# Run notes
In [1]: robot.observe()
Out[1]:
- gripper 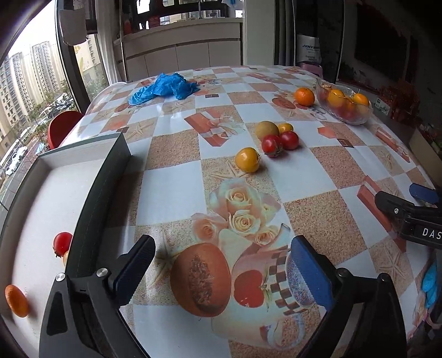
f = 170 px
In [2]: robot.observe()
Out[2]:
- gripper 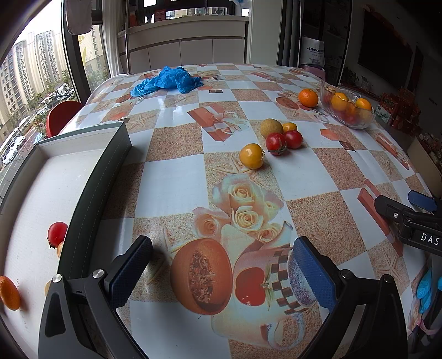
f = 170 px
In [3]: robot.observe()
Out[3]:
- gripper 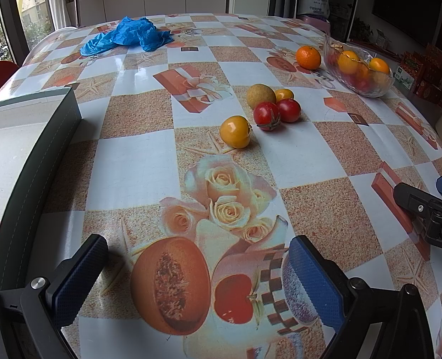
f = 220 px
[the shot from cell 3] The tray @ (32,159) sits 9.8cm from the camera.
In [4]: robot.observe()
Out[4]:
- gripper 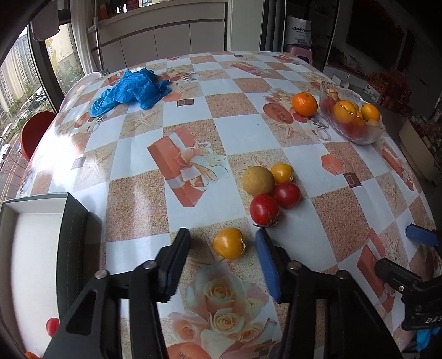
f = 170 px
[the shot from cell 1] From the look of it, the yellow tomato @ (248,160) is 14.7cm from the camera.
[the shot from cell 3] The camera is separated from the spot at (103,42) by 27.7cm.
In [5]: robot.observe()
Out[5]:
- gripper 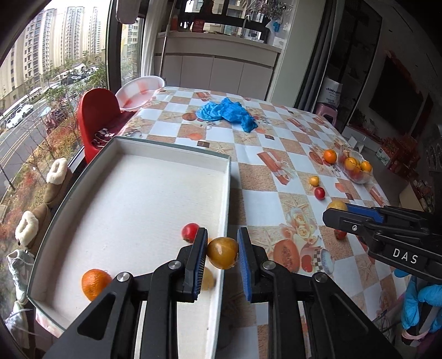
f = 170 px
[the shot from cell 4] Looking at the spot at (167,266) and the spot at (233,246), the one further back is the spot at (233,246).
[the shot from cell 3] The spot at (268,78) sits 23.8cm from the camera.
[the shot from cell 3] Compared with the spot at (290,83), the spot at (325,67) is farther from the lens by 6.1cm.
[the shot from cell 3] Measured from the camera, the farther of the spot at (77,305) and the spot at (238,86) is the spot at (238,86).
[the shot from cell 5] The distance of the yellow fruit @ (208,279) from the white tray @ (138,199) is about 14.2cm.
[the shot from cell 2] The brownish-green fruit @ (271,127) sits 17.2cm from the camera.
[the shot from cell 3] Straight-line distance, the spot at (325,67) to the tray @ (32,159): 39.3cm.
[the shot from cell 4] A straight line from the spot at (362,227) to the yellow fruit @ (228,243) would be 14.1cm long.
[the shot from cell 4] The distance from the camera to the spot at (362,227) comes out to 12.9cm.
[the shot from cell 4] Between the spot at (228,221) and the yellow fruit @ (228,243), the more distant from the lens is the spot at (228,221).
